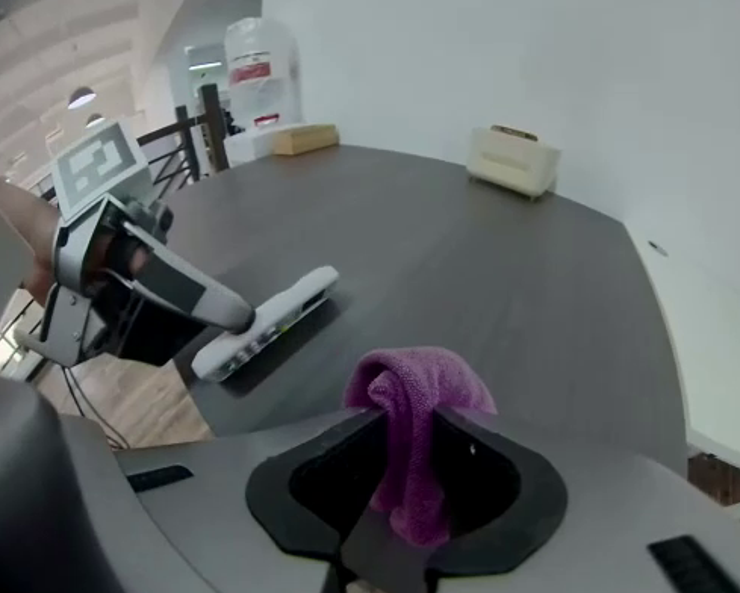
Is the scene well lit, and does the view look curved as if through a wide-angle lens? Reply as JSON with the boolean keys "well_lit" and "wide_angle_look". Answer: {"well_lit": true, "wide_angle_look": true}
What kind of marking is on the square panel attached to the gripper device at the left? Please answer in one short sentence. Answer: It has a blocky, pixel-like pattern of light and grey squares.
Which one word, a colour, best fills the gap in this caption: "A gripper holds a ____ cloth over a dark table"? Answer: Purple
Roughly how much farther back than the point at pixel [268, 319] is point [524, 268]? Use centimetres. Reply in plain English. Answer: My estimate is 8.7 cm.
